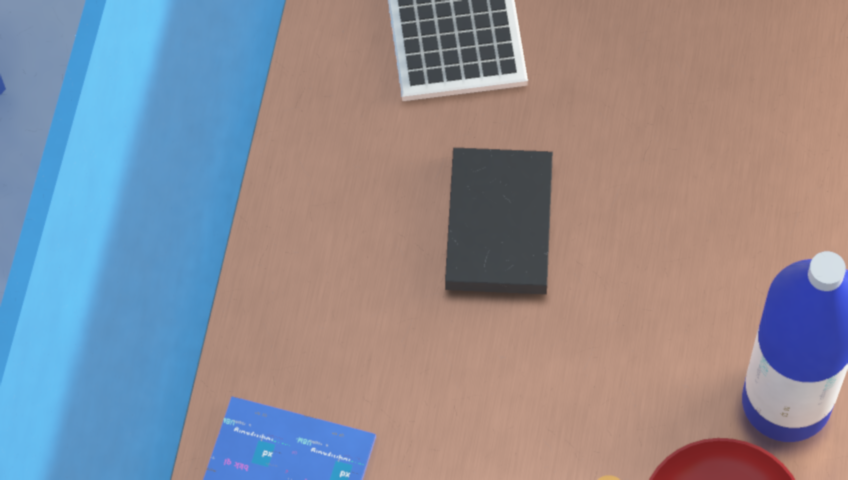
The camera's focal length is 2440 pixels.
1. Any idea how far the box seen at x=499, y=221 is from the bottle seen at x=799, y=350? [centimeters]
40
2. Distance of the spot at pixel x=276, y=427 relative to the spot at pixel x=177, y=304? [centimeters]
63
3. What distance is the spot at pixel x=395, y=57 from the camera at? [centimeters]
254
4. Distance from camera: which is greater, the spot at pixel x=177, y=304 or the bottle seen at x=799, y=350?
spot at pixel x=177, y=304
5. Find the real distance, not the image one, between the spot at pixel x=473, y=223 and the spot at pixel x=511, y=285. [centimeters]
8
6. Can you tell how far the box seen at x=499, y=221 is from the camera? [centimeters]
243
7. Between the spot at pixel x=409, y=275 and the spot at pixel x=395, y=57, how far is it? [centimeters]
25
